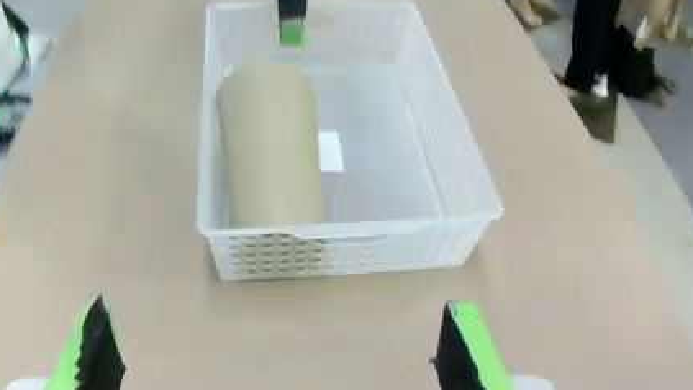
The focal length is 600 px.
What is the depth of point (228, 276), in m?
0.437
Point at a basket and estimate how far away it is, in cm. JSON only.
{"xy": [351, 248], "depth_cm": 41.4}
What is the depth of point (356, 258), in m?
0.426
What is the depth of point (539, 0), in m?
2.563
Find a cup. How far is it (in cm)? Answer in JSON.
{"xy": [269, 145], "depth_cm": 44.0}
